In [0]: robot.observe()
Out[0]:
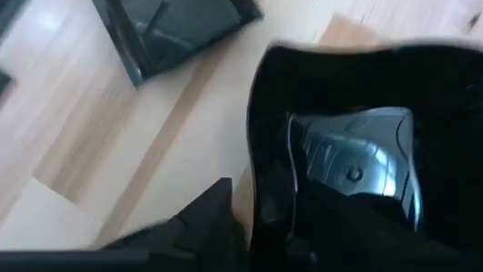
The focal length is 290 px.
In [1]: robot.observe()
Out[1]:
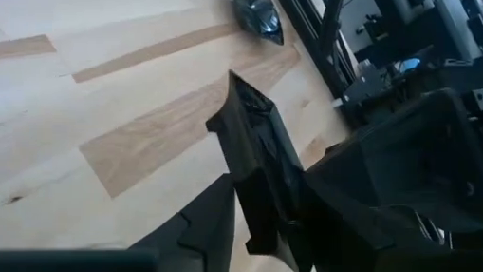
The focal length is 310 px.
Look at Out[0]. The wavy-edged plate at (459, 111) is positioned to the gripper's right.
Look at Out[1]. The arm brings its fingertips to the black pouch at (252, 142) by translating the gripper 1 cm to the left, 2 cm up and 0 cm back.
